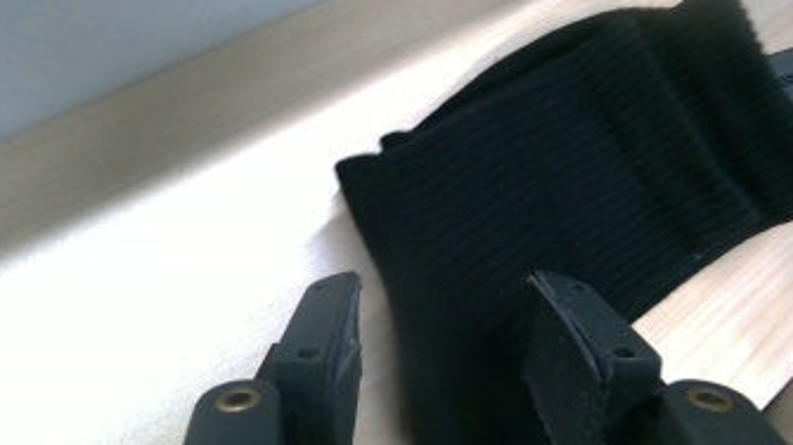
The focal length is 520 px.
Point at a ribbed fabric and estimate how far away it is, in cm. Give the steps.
Position in the image: (623, 150)
Endpoints: (401, 343), (787, 99)
Size in the image = sqrt((787 - 401)**2 + (343 - 99)**2) = 457 px
True size ~ 13.2 cm
Depth = focal length * true size / size in the image = 520 * 13.2 / 457 = 15.0 cm
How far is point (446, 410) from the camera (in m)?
0.123
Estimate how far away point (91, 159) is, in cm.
13.4
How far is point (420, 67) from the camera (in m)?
0.164
